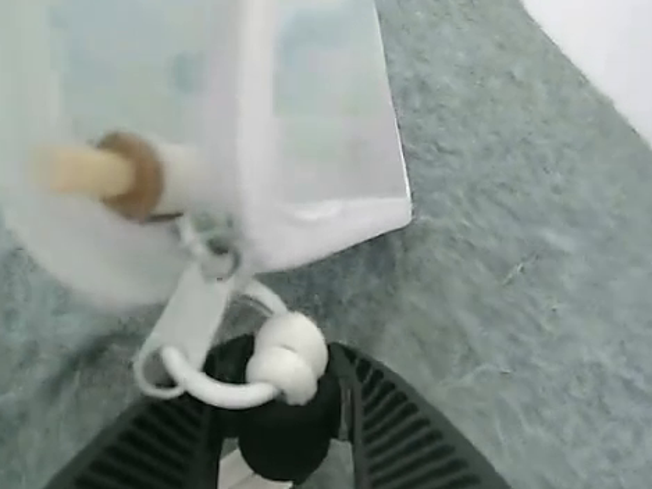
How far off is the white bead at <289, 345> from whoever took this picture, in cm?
It's about 11.8 centimetres away.

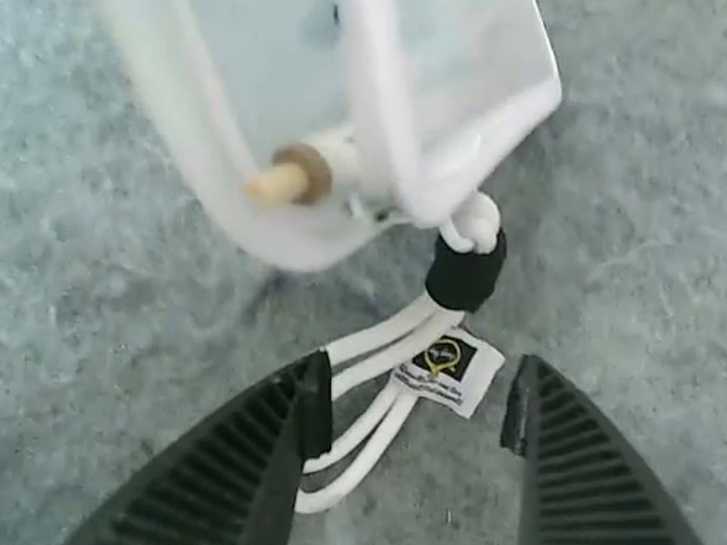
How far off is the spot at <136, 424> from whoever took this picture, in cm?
It's about 20.7 centimetres away.

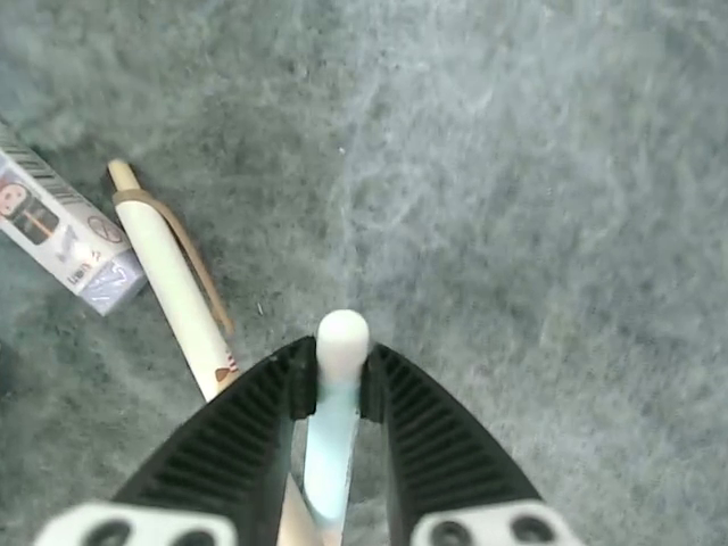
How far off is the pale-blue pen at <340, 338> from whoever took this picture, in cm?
It's about 12.5 centimetres away.

